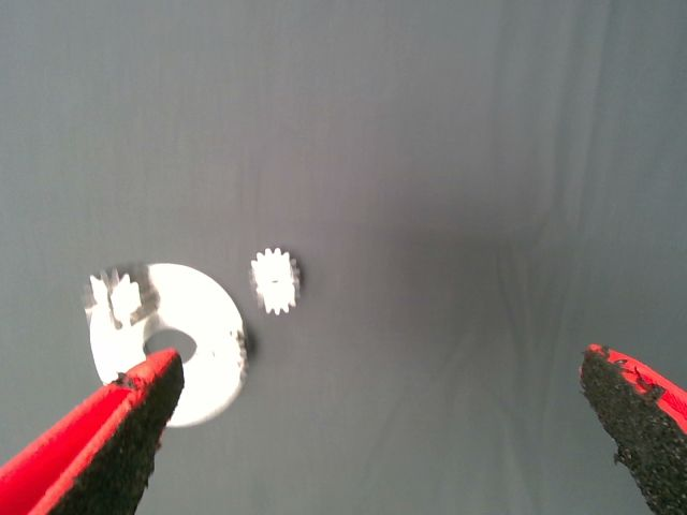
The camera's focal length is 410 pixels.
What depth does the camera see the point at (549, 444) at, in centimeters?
The camera is 39.0 centimeters from the point at (549, 444).

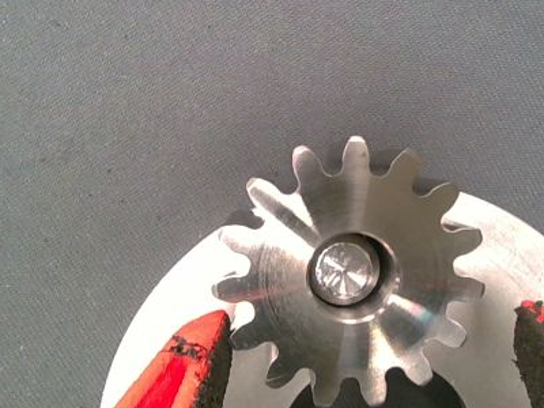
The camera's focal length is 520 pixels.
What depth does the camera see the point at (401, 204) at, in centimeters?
The camera is 8.9 centimeters from the point at (401, 204).

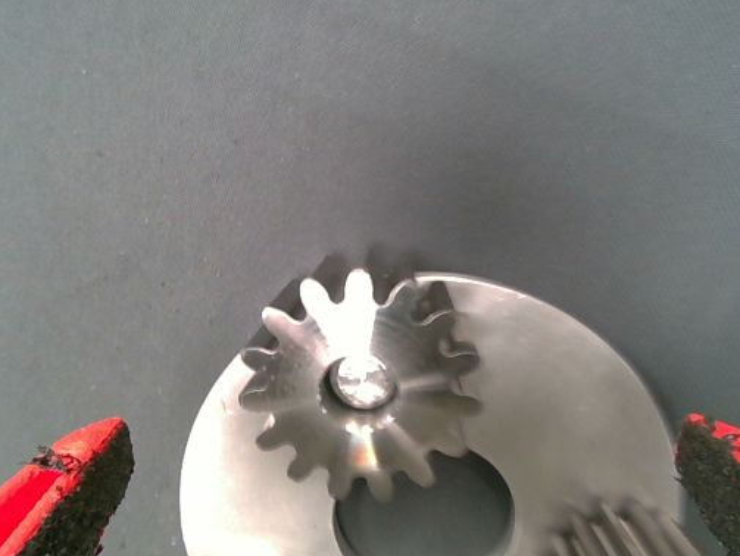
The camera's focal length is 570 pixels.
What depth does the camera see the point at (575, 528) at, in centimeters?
The camera is 14.8 centimeters from the point at (575, 528).

